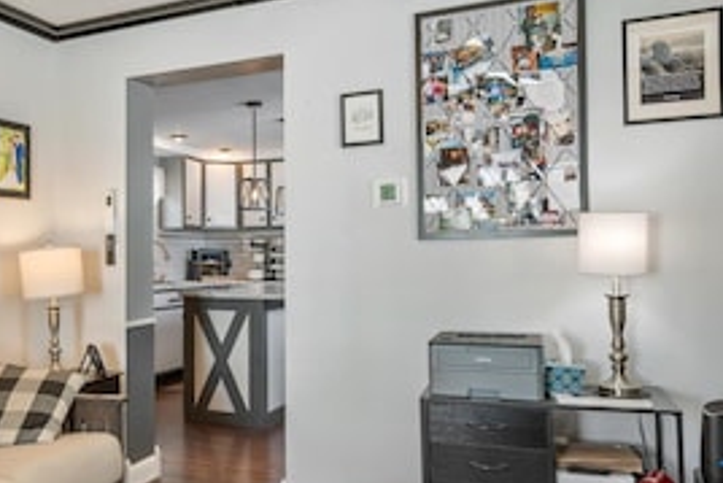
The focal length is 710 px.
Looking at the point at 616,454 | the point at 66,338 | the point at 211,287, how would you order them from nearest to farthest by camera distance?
the point at 616,454
the point at 66,338
the point at 211,287

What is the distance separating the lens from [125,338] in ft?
11.7

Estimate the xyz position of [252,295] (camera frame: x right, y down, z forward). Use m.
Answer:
(-0.85, 0.40, 5.18)

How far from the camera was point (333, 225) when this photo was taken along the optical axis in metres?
3.28

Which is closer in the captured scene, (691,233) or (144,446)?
(691,233)

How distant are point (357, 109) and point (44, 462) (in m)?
1.99

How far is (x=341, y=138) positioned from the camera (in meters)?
3.28

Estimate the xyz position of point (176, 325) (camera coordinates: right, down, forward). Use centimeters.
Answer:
(-188, 84, 679)

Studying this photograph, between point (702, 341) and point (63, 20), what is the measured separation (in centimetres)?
322

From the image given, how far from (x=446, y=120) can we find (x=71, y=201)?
202cm

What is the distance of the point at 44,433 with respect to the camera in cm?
262

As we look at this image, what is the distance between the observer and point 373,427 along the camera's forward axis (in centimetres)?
318

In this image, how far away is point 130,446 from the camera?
3543 mm

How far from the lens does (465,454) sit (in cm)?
263

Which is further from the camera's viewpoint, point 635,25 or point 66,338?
point 66,338

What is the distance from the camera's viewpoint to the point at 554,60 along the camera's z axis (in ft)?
9.97

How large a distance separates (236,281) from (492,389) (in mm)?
5314

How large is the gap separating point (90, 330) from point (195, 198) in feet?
12.5

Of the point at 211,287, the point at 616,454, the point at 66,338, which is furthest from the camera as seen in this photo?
the point at 211,287

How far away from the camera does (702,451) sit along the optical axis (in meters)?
2.55

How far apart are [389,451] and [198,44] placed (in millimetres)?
2161

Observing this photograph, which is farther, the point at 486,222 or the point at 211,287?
the point at 211,287

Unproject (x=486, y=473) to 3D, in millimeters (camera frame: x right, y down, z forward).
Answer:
(406, 822, 2616)
